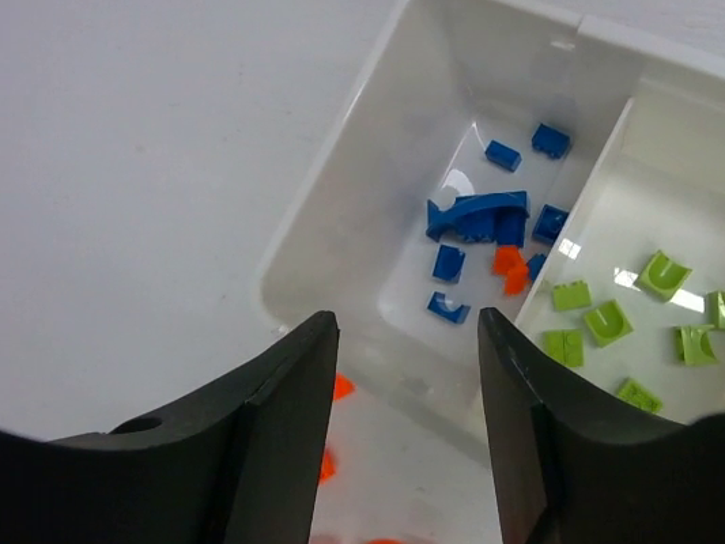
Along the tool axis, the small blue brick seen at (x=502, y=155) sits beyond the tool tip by 122 mm.
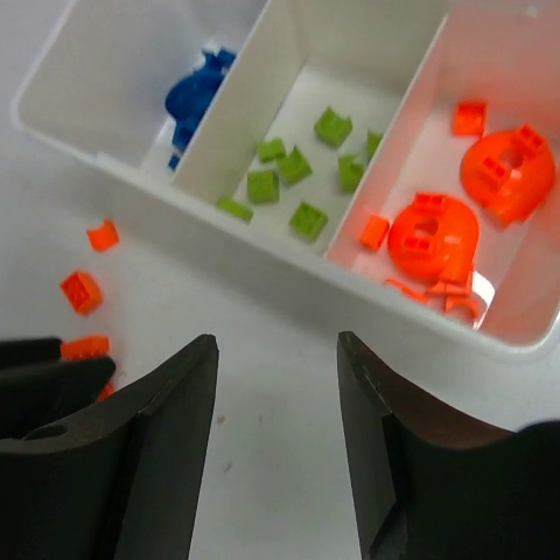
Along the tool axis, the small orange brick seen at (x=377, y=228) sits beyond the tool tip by 97 mm.
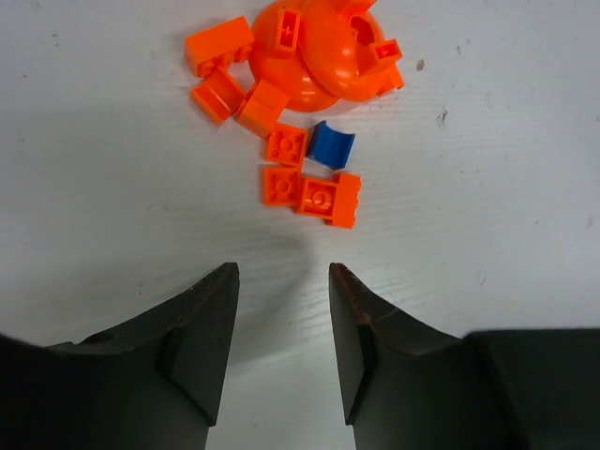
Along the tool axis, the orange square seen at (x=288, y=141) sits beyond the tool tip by 45 mm.
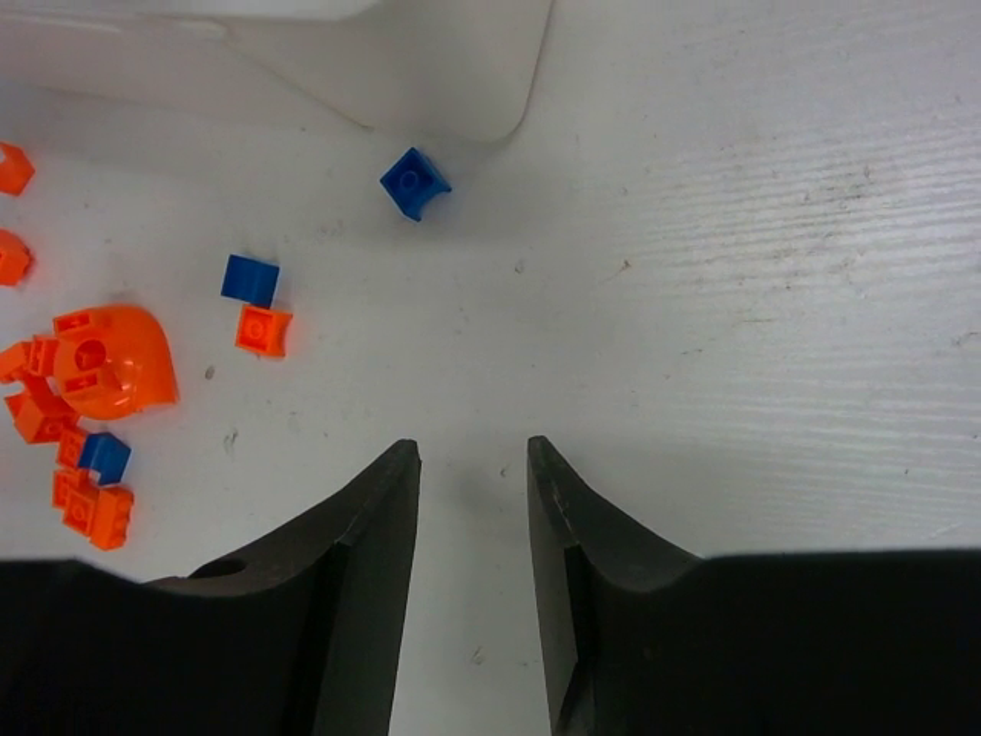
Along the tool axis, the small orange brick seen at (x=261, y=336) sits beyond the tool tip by 66 mm.
